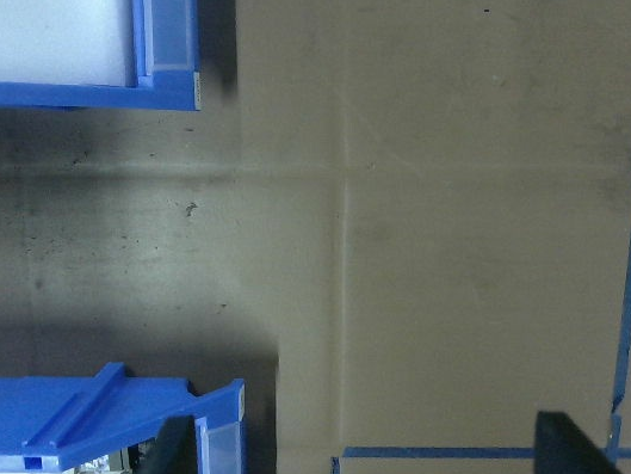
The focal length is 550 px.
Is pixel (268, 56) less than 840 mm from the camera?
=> Yes
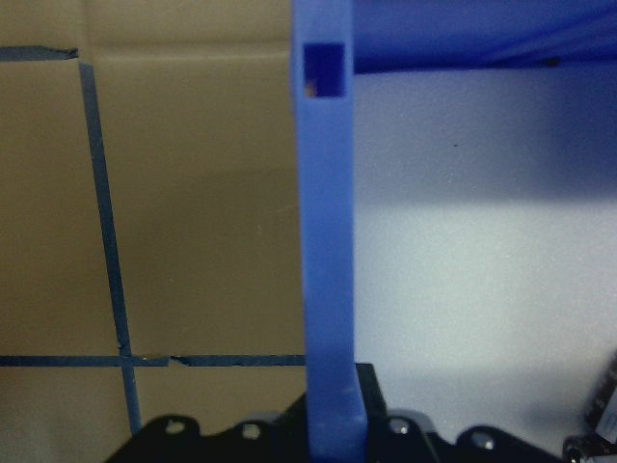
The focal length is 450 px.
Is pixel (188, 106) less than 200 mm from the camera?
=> No
